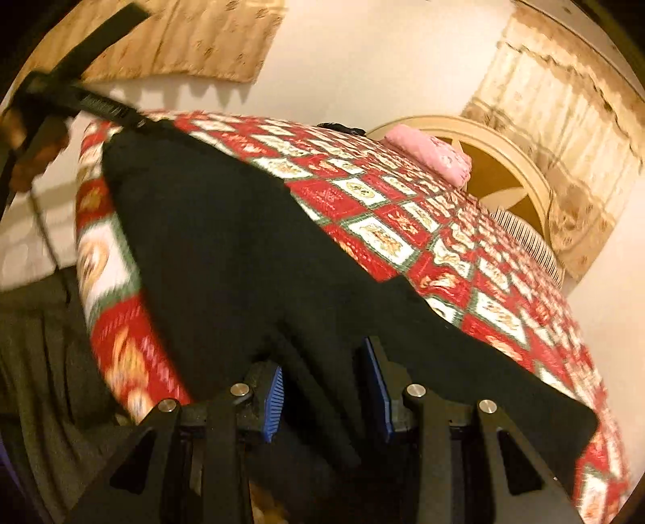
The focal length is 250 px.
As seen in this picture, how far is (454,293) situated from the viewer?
0.24 meters

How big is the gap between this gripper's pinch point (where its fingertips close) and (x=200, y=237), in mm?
110

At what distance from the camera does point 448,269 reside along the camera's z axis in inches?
11.61

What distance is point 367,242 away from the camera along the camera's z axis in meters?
0.27

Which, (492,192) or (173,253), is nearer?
(173,253)

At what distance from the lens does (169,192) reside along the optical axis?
0.17m

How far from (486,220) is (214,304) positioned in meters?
1.15

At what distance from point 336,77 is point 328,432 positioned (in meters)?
2.34

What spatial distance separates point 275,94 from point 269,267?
6.033 feet

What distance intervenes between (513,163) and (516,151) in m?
0.10

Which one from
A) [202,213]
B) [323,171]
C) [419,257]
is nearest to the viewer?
[202,213]

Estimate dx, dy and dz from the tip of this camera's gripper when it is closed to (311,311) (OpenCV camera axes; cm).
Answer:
(-0.9, -1.8, 0.6)

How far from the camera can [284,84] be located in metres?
1.37

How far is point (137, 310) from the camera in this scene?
0.11 meters

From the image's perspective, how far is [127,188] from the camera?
0.525ft

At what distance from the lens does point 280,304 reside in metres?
0.14

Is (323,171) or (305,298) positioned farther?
(323,171)

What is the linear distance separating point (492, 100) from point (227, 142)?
1862 millimetres

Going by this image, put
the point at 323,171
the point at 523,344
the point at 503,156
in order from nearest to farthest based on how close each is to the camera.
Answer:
the point at 523,344 → the point at 323,171 → the point at 503,156

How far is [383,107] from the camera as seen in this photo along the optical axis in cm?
162.1

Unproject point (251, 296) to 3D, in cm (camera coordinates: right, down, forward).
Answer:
(-4.2, 1.0, 13.6)

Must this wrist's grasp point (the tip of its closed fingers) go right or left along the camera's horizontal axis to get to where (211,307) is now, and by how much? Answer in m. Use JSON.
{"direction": "left", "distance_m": 0.062}

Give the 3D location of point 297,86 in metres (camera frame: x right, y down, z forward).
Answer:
(-0.209, -1.449, 1.469)

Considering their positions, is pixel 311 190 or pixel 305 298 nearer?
pixel 305 298

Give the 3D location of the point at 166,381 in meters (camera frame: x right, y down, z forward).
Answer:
(-0.074, 0.049, 0.092)

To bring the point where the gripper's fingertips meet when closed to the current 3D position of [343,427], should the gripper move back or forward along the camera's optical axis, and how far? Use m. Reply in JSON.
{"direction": "back", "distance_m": 0.036}
